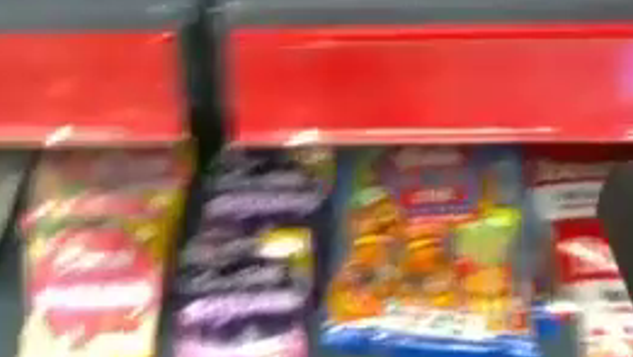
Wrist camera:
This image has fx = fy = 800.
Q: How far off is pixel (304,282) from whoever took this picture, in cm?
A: 64.7
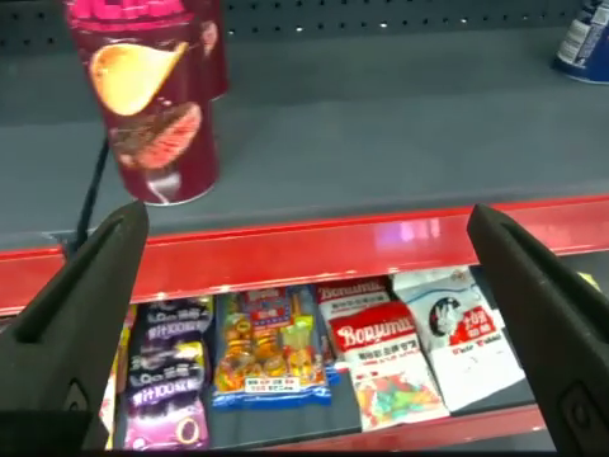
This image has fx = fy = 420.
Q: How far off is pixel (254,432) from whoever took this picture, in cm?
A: 55.0
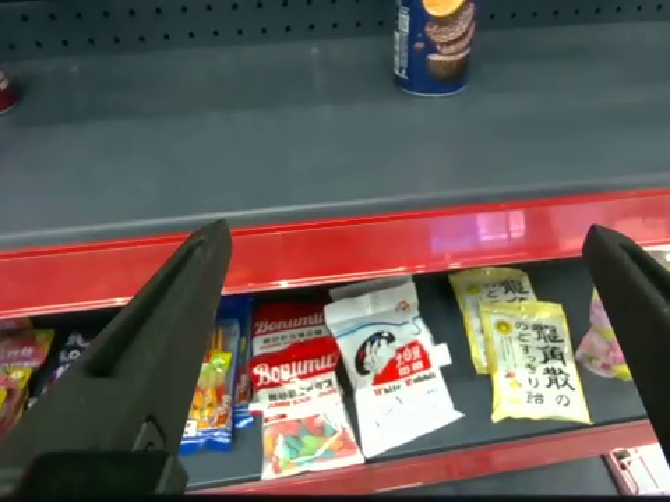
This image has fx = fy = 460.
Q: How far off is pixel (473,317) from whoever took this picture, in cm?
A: 69.4
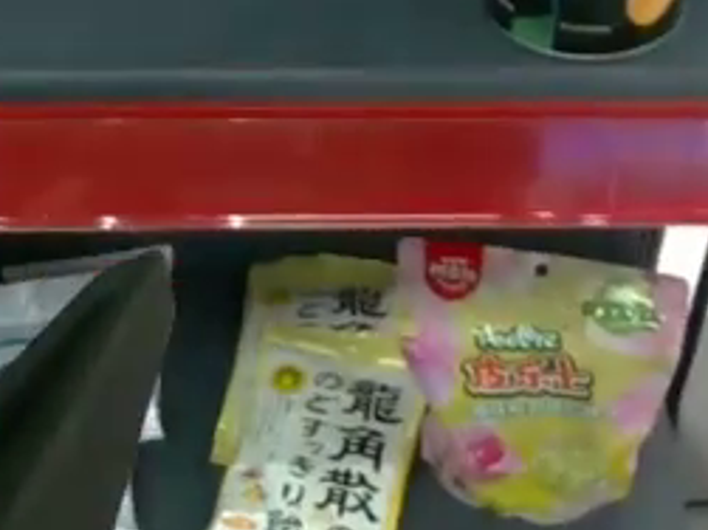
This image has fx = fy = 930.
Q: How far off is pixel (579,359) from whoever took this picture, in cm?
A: 53.1
